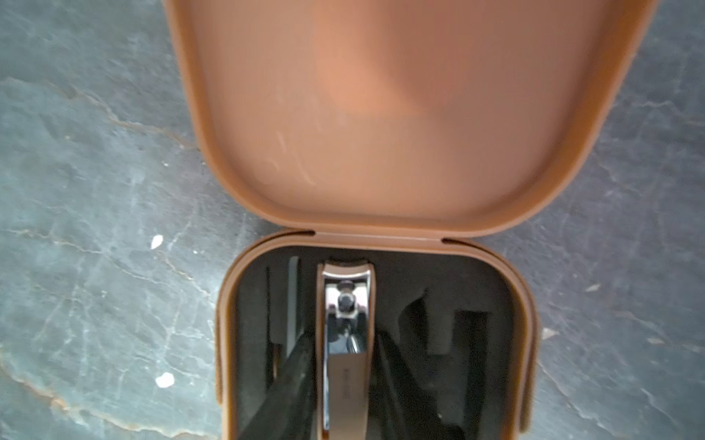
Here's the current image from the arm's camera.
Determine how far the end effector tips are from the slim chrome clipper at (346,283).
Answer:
3.1 cm
